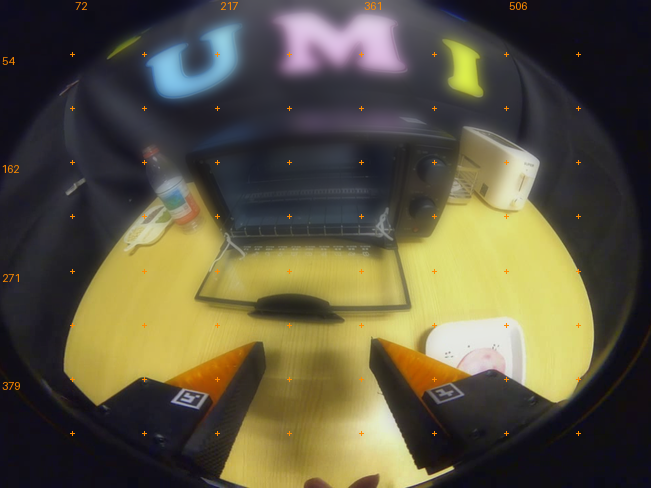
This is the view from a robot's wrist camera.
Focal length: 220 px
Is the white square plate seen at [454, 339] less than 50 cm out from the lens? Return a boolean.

True

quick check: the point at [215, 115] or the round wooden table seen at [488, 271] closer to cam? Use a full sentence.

Of the round wooden table seen at [488, 271] and the point at [215, 115], the one nearer the lens is the round wooden table seen at [488, 271].

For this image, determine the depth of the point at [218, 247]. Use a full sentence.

The camera depth at the point at [218, 247] is 35.8 cm.

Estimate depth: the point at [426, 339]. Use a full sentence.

From the viewpoint of this photo, the point at [426, 339] is 22.7 cm away.

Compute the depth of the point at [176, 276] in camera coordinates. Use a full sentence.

From where the picture was taken, the point at [176, 276] is about 31.5 cm away.

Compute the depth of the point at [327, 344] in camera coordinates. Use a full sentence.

The point at [327, 344] lies at roughly 24.2 cm from the camera.

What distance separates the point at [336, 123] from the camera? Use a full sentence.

The image puts the point at [336, 123] at a depth of 22.6 cm.

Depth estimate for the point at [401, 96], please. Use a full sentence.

The camera sees the point at [401, 96] at a depth of 46.8 cm.

